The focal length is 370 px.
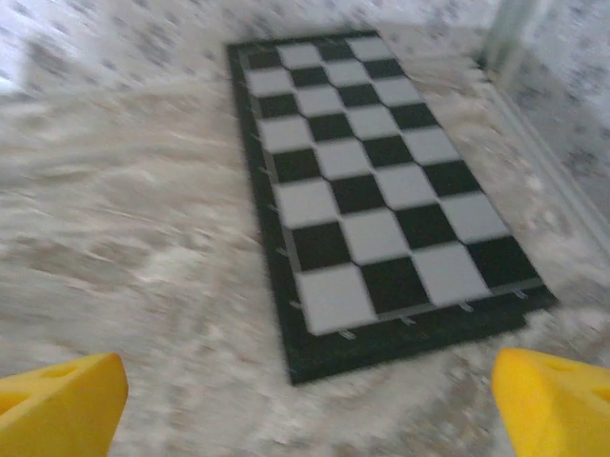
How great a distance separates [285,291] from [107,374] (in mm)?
159

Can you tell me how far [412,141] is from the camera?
326 millimetres

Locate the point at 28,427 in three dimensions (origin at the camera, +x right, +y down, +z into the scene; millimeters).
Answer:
(-48, 34, 63)

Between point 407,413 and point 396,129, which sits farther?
point 396,129

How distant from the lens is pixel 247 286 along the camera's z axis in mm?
290

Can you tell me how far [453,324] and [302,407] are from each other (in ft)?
0.36

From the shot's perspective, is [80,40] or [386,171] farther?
[80,40]

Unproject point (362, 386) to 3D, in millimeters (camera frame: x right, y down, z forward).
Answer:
(38, 106, 249)

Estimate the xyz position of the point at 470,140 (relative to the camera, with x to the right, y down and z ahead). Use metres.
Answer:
(0.172, -0.093, 0.387)

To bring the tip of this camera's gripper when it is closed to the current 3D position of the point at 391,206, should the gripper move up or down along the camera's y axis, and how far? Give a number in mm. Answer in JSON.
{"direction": "up", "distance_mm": 53}

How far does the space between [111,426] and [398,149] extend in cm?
28.8

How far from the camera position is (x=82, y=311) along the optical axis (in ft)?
0.91

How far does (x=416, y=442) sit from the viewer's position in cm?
23.1

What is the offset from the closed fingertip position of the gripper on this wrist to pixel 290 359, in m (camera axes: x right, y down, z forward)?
(-0.010, 0.041, 0.123)

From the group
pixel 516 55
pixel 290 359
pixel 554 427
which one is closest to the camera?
pixel 554 427

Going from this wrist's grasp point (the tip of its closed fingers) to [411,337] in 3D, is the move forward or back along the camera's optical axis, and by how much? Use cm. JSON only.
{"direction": "forward", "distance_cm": 13.2}

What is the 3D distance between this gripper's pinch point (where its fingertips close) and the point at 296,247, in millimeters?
169

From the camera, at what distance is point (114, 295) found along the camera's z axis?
0.28 m

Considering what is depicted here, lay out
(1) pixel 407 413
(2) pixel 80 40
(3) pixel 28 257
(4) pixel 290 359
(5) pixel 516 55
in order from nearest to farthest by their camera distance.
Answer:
1. (4) pixel 290 359
2. (1) pixel 407 413
3. (3) pixel 28 257
4. (2) pixel 80 40
5. (5) pixel 516 55

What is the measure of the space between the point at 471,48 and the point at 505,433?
1.512ft

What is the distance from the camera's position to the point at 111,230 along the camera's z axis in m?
0.32

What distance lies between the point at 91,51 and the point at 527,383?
0.49 meters

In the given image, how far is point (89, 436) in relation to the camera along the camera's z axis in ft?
0.26

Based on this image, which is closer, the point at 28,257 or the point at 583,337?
the point at 583,337

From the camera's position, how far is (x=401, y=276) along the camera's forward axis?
0.816 feet

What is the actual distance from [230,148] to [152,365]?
215mm

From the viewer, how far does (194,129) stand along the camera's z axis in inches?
15.39
